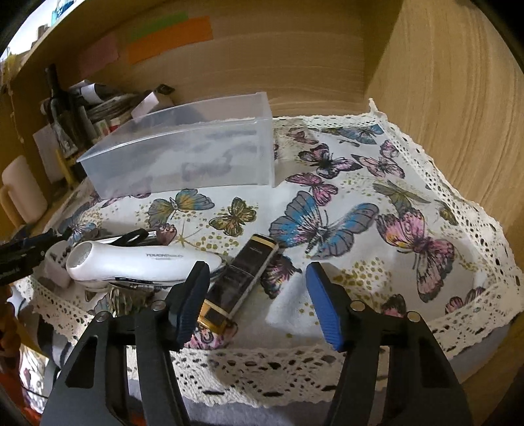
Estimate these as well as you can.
(1) Is the glossy dark gold-trimmed bar more than 0.01 m wide, edge to edge?
Solution: yes
(2) please estimate depth for the glossy dark gold-trimmed bar
I need it in meters. No need to be exact. Just the number.
Solution: 0.13
(3) I need the actual distance from the frosted rectangular plastic bin at pixel (x=196, y=157) to the smooth white wand at pixel (x=143, y=262), not the on-screen one. I need it in meters. No need to be exact. Just the number.
Solution: 0.12
(4) Estimate depth: the frosted rectangular plastic bin. I need it in meters. No need to be exact. Just the number.
Solution: 0.19
